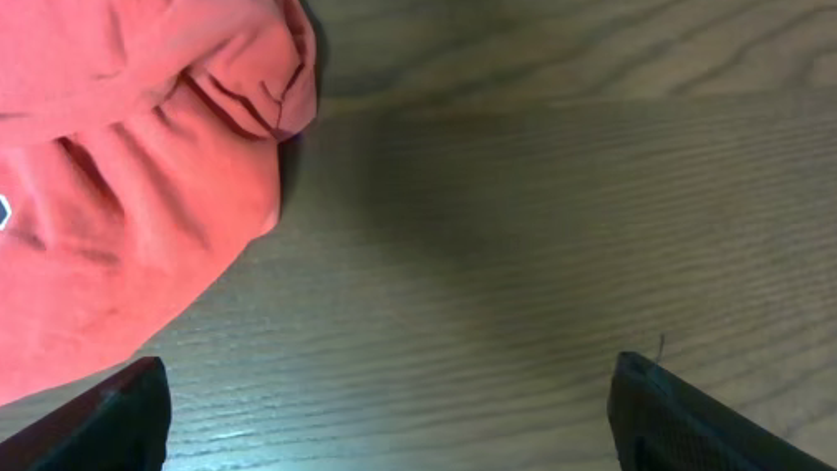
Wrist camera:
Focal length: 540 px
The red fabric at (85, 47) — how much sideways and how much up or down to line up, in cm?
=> left: 13.9 centimeters, up: 3.4 centimeters
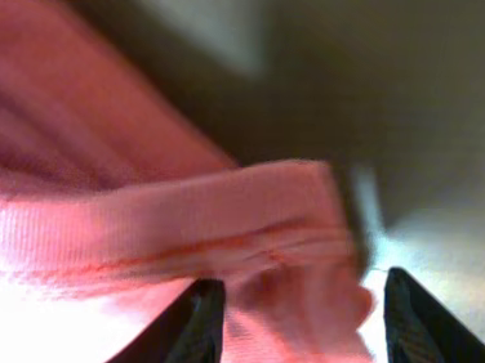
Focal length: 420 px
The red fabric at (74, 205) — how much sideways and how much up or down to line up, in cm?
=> left: 5.3 centimeters, up: 1.9 centimeters
